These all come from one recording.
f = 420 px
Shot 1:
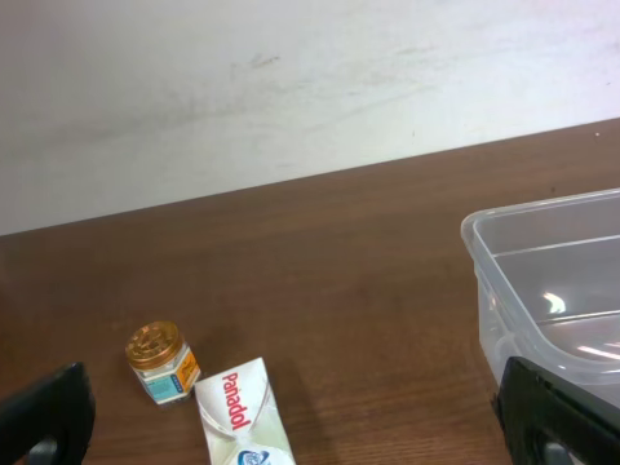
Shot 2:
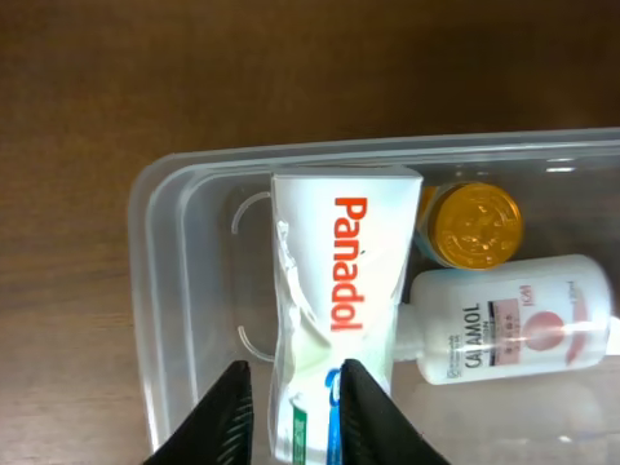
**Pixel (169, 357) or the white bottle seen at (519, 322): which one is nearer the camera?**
That would be the white bottle seen at (519, 322).

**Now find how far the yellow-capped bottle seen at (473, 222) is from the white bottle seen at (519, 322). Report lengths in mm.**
roughly 66 mm

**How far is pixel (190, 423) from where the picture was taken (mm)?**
Approximately 66 mm.

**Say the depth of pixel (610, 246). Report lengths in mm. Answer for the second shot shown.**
250 mm, roughly.

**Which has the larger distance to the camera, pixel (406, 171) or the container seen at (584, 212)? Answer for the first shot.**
Pixel (406, 171) is more distant.

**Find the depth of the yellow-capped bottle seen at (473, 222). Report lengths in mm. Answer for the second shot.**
Looks like 193 mm.

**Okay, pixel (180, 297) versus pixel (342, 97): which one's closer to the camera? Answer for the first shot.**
Looks like pixel (180, 297).

